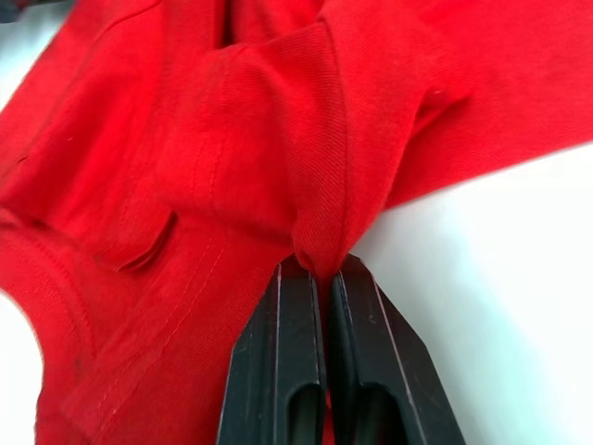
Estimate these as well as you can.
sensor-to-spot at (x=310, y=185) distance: 80mm.
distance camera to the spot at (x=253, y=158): 107mm.
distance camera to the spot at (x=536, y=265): 90mm.
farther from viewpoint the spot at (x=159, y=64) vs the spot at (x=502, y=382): The spot at (x=159, y=64).
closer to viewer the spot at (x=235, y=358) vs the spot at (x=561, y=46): The spot at (x=235, y=358).
